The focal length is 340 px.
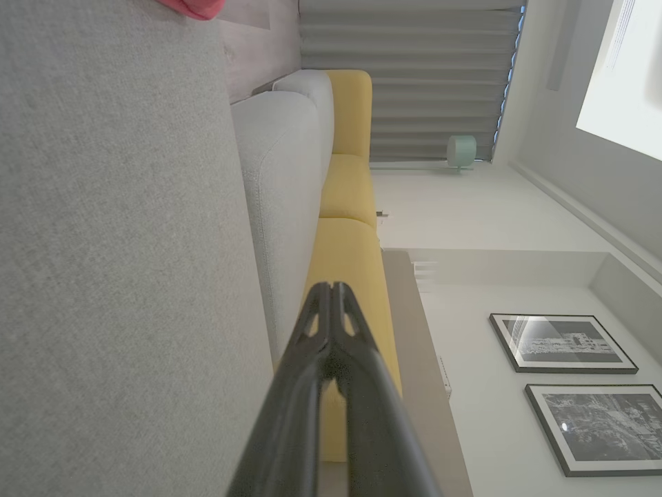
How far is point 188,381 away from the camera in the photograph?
0.249m

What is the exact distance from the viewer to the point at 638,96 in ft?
7.108

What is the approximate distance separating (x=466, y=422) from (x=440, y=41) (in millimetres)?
3342

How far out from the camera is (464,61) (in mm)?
3360

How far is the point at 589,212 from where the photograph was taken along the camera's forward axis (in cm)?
255.2

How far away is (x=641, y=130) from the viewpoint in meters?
2.139

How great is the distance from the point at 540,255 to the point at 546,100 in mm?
1980

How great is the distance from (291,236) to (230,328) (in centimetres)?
49.9

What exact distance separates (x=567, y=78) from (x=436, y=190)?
149.6 centimetres

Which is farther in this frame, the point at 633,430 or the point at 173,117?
the point at 633,430

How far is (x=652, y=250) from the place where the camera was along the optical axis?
6.713 feet

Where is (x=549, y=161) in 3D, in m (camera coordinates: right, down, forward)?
(2.047, -0.813, 3.170)

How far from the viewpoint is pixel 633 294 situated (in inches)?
74.30

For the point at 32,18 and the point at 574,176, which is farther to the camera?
the point at 574,176

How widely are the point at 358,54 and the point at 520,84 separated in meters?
1.642

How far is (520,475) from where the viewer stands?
1219 millimetres

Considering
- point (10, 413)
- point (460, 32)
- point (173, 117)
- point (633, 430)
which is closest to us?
point (10, 413)

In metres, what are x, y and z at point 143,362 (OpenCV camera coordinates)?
(-0.114, 0.069, 0.199)

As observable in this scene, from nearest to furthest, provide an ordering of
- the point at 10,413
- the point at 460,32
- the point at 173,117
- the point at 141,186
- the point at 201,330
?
the point at 10,413 → the point at 141,186 → the point at 173,117 → the point at 201,330 → the point at 460,32

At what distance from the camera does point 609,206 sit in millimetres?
2428

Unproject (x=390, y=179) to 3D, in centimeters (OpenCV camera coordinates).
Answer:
(58.0, -66.6, 332.4)

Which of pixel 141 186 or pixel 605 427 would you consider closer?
pixel 141 186

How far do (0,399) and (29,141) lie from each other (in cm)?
10.0
